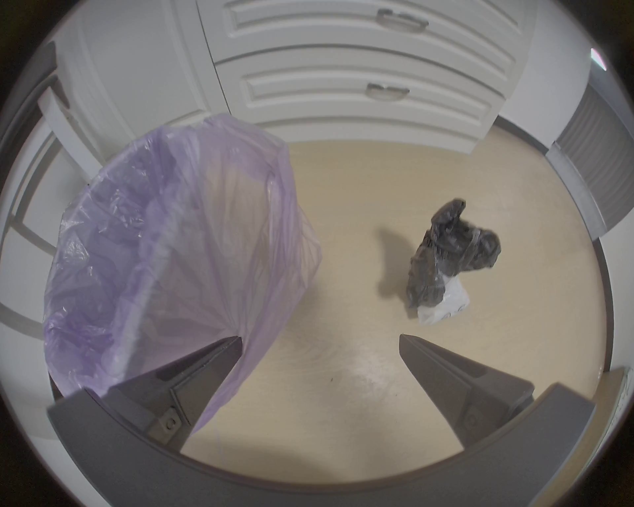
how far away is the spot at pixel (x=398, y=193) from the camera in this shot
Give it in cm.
Estimated at 36.2 centimeters.
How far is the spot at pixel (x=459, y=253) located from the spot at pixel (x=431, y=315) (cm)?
About 10.9 centimeters.
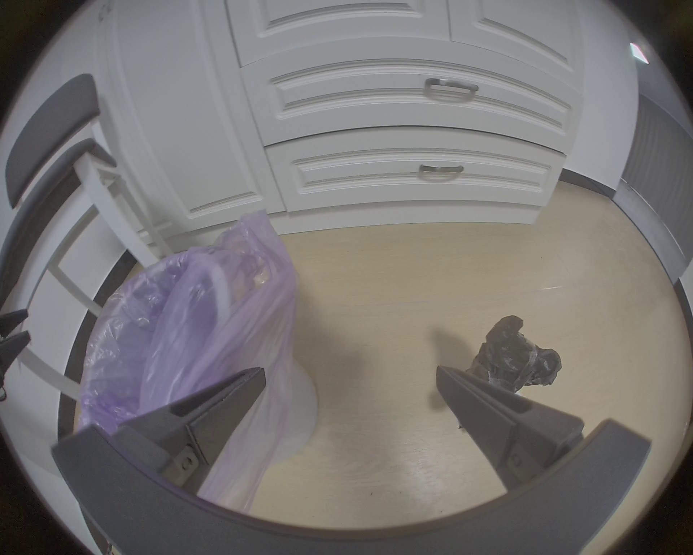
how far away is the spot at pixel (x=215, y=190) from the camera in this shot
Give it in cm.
Estimated at 42.4 centimeters.
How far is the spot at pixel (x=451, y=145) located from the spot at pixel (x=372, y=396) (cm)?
About 51.6 centimeters.
